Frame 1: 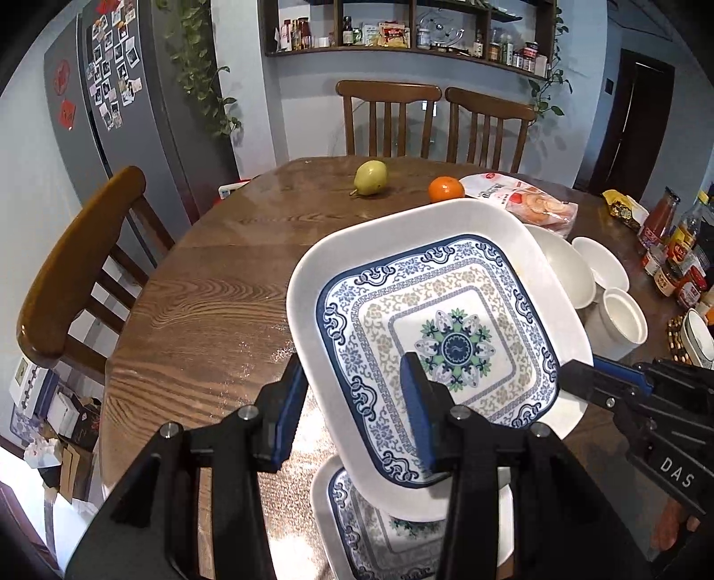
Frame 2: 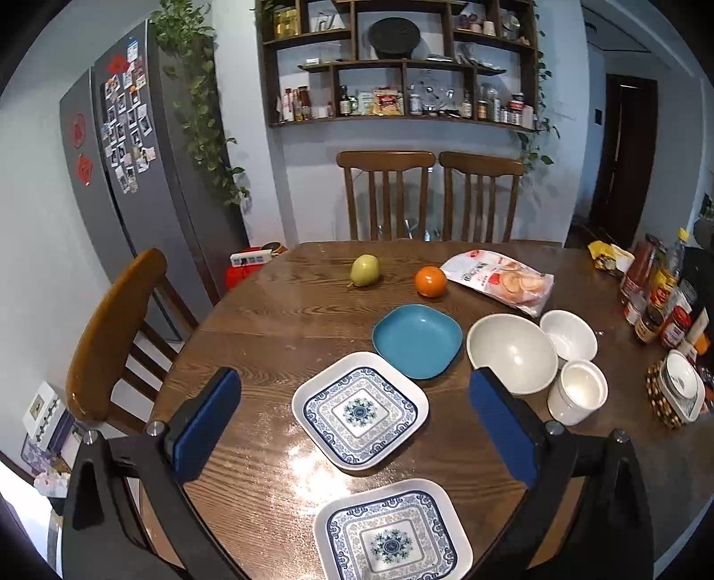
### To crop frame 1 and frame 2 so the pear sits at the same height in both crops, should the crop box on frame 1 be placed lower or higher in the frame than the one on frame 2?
higher

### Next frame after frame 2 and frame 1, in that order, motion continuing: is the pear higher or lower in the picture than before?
higher

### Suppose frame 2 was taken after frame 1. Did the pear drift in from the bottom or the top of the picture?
the top

